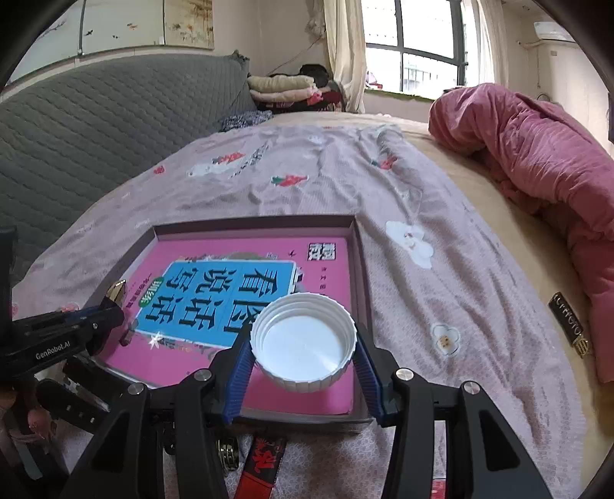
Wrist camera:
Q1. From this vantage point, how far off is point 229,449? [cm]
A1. Estimated at 11.2 centimeters.

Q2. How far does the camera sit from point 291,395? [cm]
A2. That's 14.8 centimeters.

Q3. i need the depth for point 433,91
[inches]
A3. I'd estimate 86.9 inches.

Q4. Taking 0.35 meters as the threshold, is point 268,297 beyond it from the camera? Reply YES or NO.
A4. NO.

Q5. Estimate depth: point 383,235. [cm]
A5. 27.5 centimeters, roughly.

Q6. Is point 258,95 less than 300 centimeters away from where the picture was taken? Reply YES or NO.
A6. YES.

